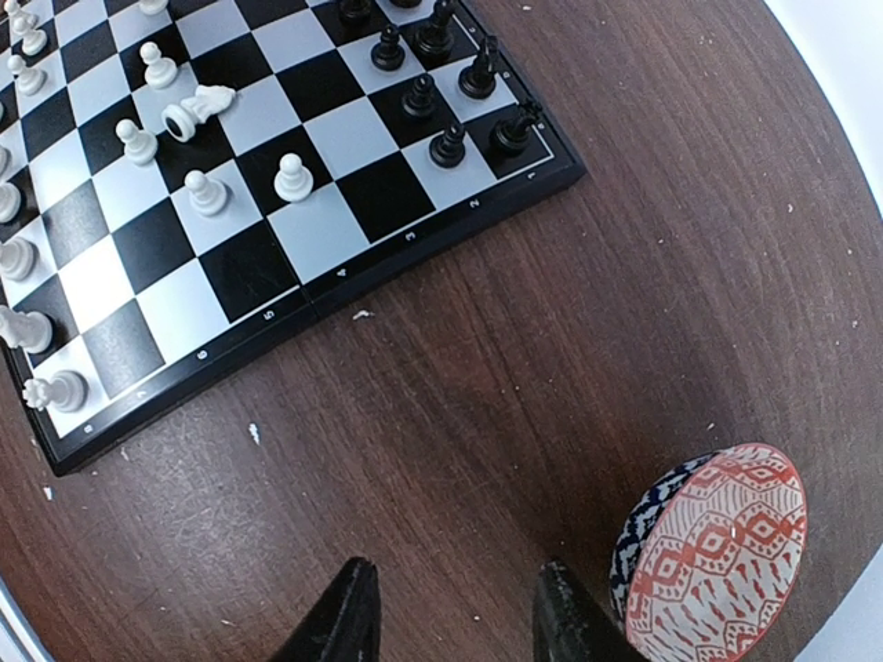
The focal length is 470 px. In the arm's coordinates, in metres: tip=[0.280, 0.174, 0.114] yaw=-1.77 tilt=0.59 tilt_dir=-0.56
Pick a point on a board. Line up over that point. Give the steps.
Board: at (160, 297)
Going straight down, the gripper lands at: (400, 486)
Error right in the picture ≈ -0.099 m
Error up in the picture ≈ 0.078 m
Picture right, in the arm's axes = (cos(yaw), sin(yaw)) = (cos(-1.77), sin(-1.77)) = (-0.198, -0.980)
Picture up, in the arm's axes = (-sin(yaw), cos(yaw)) = (0.980, -0.198)
Move = error right * picture right + error up * picture up = -0.099 * (-0.198, -0.980) + 0.078 * (0.980, -0.198) = (0.096, 0.082) m
New position = tip + move = (0.280, 0.174) + (0.096, 0.082) = (0.376, 0.256) m
Distance to move = sqrt(0.096^2 + 0.082^2) = 0.126 m
Lined up already (within 0.02 m)? 0.126 >= 0.02, so no
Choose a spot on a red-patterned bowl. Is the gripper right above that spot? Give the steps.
Red-patterned bowl: at (715, 573)
Going straight down, the gripper lands at: (400, 486)
Error right in the picture ≈ 0.166 m
Error up in the picture ≈ -0.069 m
Picture right, in the arm's axes = (cos(yaw), sin(yaw)) = (cos(-1.77), sin(-1.77)) = (-0.198, -0.980)
Picture up, in the arm's axes = (-sin(yaw), cos(yaw)) = (0.980, -0.198)
Move = error right * picture right + error up * picture up = 0.166 * (-0.198, -0.980) + (-0.069) * (0.980, -0.198) = (-0.100, -0.149) m
New position = tip + move = (0.280, 0.174) + (-0.100, -0.149) = (0.180, 0.025) m
Distance to move = sqrt((-0.100)^2 + (-0.149)^2) = 0.179 m
Lined up (within 0.02 m)? 0.179 >= 0.02, so no
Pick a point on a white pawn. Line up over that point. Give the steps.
White pawn: at (293, 182)
Going straight down, the gripper lands at: (400, 486)
Error right in the picture ≈ -0.045 m
Error up in the picture ≈ 0.122 m
Picture right, in the arm's axes = (cos(yaw), sin(yaw)) = (cos(-1.77), sin(-1.77)) = (-0.198, -0.980)
Picture up, in the arm's axes = (-sin(yaw), cos(yaw)) = (0.980, -0.198)
Move = error right * picture right + error up * picture up = -0.045 * (-0.198, -0.980) + 0.122 * (0.980, -0.198) = (0.128, 0.020) m
New position = tip + move = (0.280, 0.174) + (0.128, 0.020) = (0.408, 0.194) m
Distance to move = sqrt(0.128^2 + 0.020^2) = 0.130 m
Lined up already (within 0.02 m)? 0.130 >= 0.02, so no
